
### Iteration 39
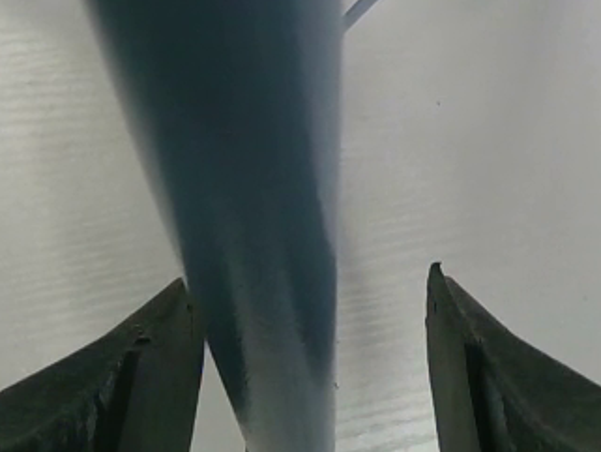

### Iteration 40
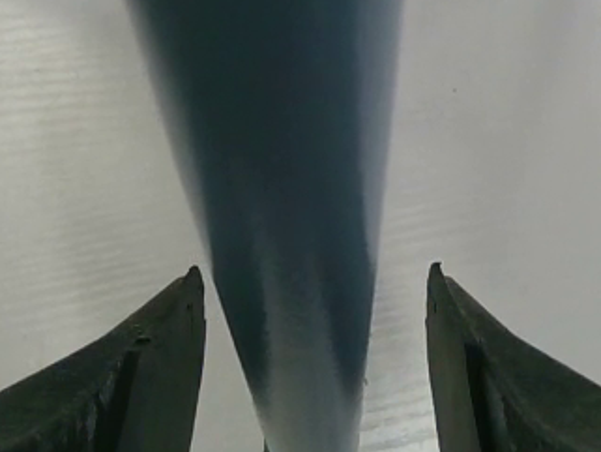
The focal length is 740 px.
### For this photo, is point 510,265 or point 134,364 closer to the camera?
point 134,364

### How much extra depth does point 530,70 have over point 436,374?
4.9 inches

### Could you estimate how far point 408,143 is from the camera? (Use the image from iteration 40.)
10.3 inches

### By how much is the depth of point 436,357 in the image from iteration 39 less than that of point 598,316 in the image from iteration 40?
4.9 inches

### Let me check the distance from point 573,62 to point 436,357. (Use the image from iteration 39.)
7.0 inches

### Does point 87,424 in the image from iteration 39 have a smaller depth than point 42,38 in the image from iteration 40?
yes

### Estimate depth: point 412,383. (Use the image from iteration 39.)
10.5 inches

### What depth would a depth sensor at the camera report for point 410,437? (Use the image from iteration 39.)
10.5 inches

